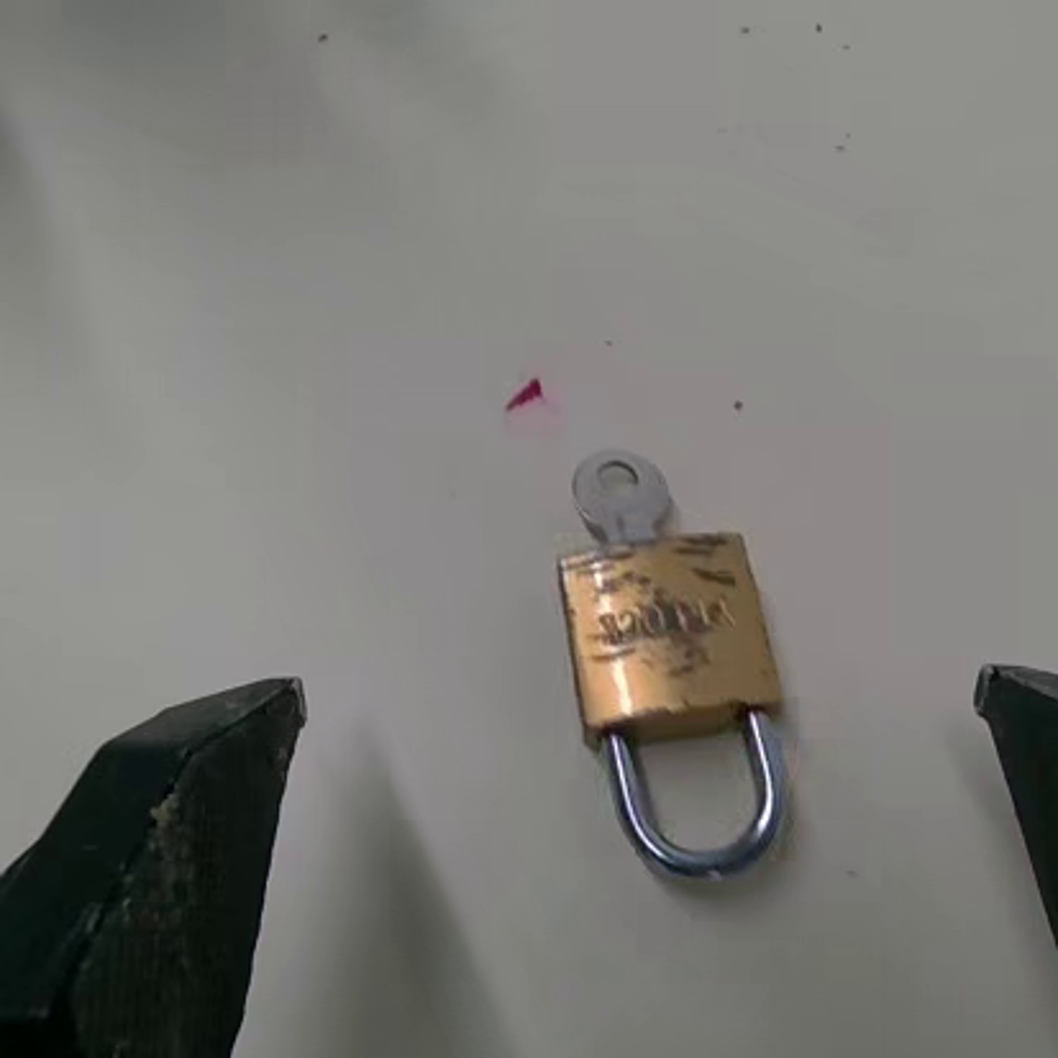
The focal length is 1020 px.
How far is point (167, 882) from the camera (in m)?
0.07
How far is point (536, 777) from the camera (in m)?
0.12
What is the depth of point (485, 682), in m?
0.12
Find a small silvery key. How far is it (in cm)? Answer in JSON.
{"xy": [618, 488], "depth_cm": 13.2}
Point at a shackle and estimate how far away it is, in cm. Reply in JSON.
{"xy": [698, 797], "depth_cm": 11.4}
